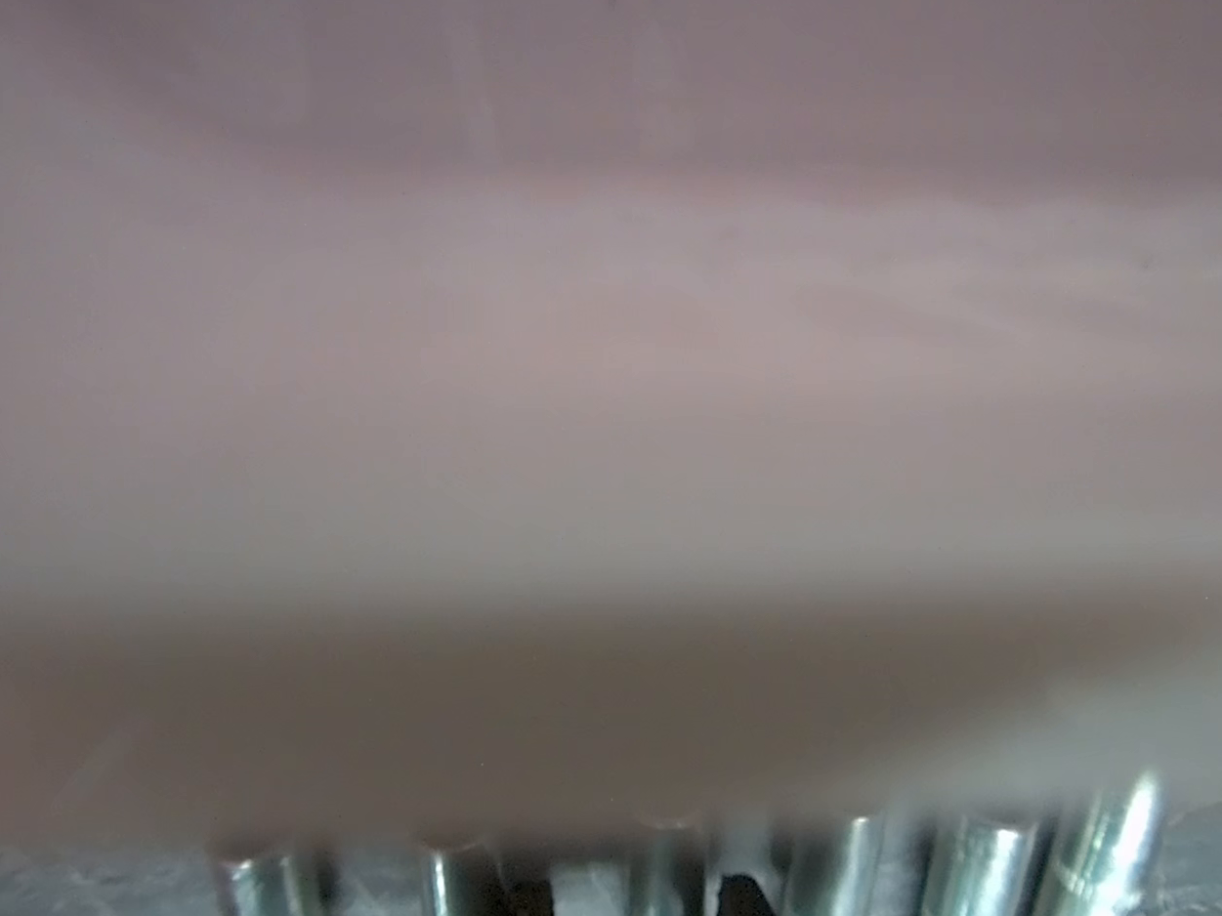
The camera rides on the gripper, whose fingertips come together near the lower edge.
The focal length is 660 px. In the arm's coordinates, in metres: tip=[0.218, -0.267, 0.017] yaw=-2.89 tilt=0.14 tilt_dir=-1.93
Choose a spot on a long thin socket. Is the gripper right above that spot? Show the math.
Long thin socket: pixel (1092, 882)
Going straight down, the gripper lands at: (631, 884)
Offset right in the image ~ 0.068 m
Offset up in the image ~ 0.001 m
Image right, in the arm's axes = (cos(yaw), sin(yaw)) = (cos(-2.89), sin(-2.89)) = (-0.969, -0.249)
Image up, in the arm's axes = (-sin(yaw), cos(yaw)) = (0.249, -0.969)
Move = offset right * image right + offset up * image up = 0.068 * (-0.969, -0.249) + 0.001 * (0.249, -0.969) = (-0.066, -0.018) m
New position = tip + move = (0.218, -0.267) + (-0.066, -0.018) = (0.152, -0.285) m
Length of the move = sqrt((-0.066)**2 + (-0.018)**2) = 0.068 m
Lined up (within 0.02 m)? 0.068 >= 0.02, so no
